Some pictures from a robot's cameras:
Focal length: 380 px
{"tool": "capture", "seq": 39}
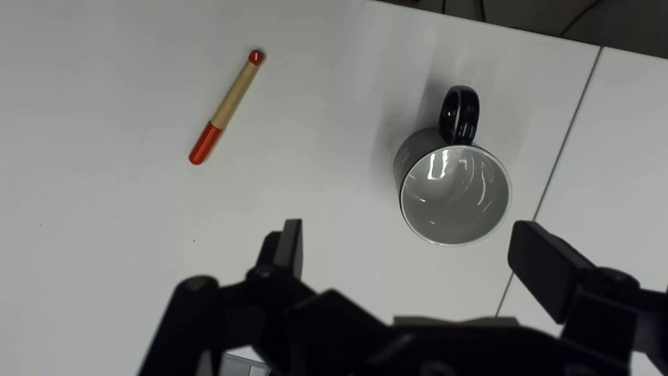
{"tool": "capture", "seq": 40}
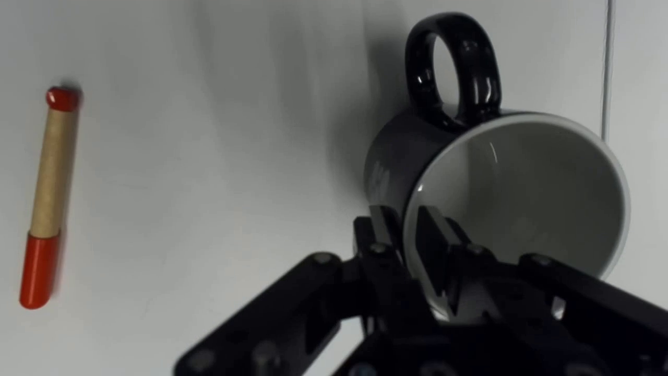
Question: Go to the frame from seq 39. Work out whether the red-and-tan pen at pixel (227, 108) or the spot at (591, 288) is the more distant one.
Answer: The red-and-tan pen at pixel (227, 108) sits farther back.

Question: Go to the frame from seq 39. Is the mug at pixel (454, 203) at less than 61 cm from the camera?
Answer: Yep.

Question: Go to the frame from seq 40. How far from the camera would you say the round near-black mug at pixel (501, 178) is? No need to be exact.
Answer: The depth is 22 cm.

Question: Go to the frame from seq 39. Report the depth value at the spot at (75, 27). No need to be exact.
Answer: About 38 cm from the camera.

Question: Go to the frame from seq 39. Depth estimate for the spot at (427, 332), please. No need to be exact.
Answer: 9 cm or so.

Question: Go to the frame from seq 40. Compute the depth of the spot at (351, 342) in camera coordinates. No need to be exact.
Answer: Roughly 27 cm from the viewpoint.

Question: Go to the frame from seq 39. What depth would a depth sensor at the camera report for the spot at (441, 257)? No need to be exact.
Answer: About 42 cm.

